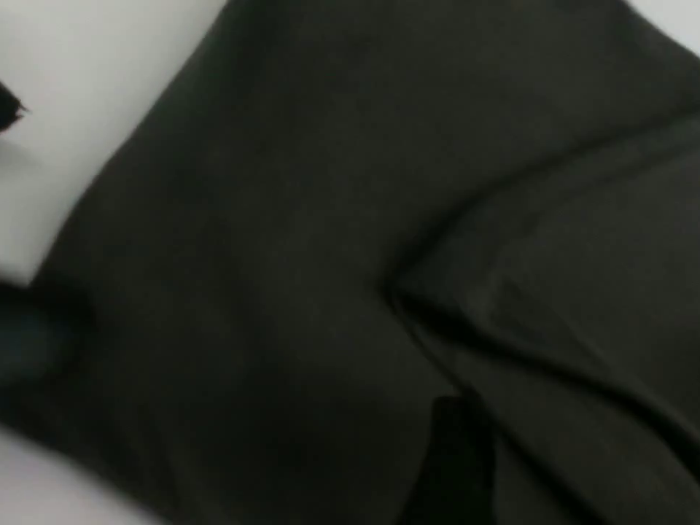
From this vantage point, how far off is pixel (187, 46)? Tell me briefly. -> Depth: 24.3 cm.
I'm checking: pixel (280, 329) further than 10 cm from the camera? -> yes
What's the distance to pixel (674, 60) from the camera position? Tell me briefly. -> Approximately 27.9 cm.
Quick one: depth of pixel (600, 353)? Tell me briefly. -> Its depth is about 26.0 cm.
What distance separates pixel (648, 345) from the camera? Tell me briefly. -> 26.7 cm or so.
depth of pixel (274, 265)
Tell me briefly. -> About 23.9 cm from the camera.
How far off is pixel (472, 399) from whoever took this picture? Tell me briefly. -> 24.7 cm from the camera.
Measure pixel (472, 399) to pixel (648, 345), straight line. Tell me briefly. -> It comes to 8.0 cm.
